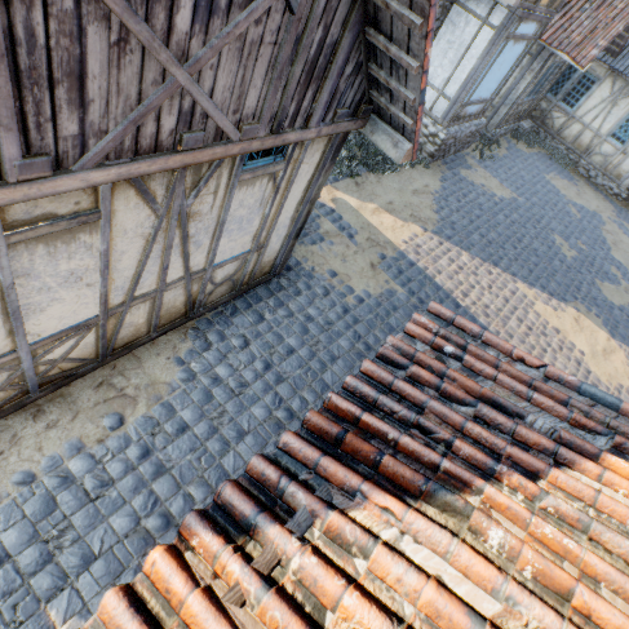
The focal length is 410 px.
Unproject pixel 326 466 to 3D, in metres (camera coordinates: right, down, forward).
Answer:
(0.05, 0.72, 1.95)

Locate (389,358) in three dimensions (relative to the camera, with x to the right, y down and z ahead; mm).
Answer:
(474, 280, 2629)

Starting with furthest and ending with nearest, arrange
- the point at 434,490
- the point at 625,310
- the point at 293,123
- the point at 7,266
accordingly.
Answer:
the point at 625,310 → the point at 293,123 → the point at 7,266 → the point at 434,490

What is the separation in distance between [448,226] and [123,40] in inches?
377

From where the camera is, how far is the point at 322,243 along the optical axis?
8.23 m

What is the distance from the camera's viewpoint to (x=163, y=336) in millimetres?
5631

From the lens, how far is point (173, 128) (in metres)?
2.90

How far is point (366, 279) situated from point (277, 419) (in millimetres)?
3608

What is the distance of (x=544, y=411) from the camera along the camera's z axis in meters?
2.48

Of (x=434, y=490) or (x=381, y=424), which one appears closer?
(x=434, y=490)

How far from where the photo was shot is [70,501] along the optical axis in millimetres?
4109

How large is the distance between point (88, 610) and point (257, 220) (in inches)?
174

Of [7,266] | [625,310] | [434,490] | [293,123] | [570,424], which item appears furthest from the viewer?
[625,310]

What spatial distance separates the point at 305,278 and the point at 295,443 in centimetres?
556

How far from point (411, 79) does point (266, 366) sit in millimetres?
3962

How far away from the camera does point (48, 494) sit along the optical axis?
13.4ft

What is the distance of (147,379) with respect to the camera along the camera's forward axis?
5.18 meters

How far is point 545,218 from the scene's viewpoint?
13465mm

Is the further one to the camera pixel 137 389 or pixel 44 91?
pixel 137 389

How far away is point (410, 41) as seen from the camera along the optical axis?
3.34 metres

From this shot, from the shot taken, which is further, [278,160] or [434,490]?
[278,160]

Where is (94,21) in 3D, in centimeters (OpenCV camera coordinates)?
(-109, -146, 205)

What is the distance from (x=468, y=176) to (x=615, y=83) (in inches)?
352
